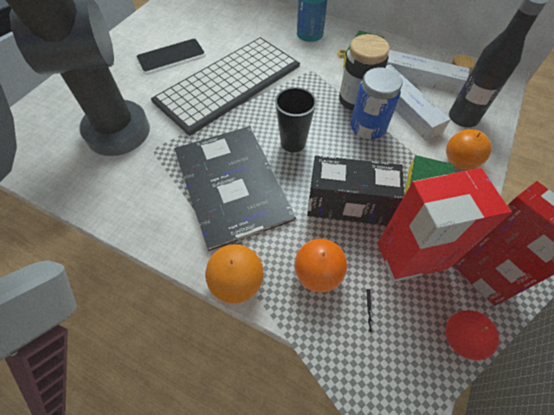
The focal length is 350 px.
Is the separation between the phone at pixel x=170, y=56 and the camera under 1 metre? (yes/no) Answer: Yes
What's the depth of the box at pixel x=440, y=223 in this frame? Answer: Somewhere near 0.38 metres.
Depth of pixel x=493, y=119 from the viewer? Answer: Its depth is about 0.70 metres.
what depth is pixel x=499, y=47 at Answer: 0.56 metres.
